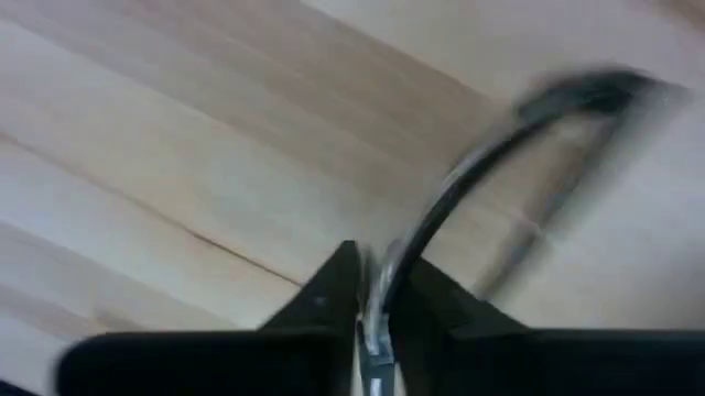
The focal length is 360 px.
Prompt: Along the viewing direction, how far away is point x=566, y=152? [inches] Round it.
Response: 4 inches

Prompt: If I'm looking through this camera, how far away is point x=511, y=91? [inches] Round it.
Response: 4 inches

Prompt: I want to know how far point x=649, y=204 is from the camera. [inches] Round it.
Response: 4 inches

Prompt: what depth is point x=79, y=164 at
[inches] Round it.
Response: 5 inches

